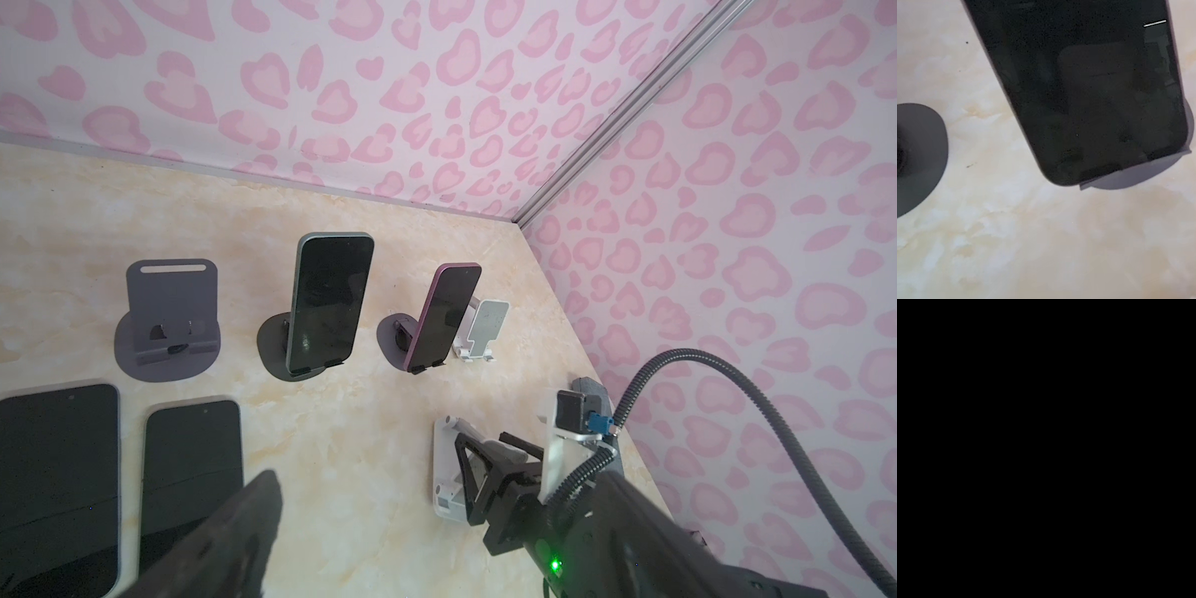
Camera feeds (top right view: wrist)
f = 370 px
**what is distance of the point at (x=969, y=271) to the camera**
21.3 cm

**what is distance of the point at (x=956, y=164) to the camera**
25.6 cm

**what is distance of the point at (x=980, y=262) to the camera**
21.3 cm

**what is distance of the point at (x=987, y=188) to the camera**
23.8 cm

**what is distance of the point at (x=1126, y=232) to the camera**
19.1 cm

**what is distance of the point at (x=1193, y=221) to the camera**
17.9 cm

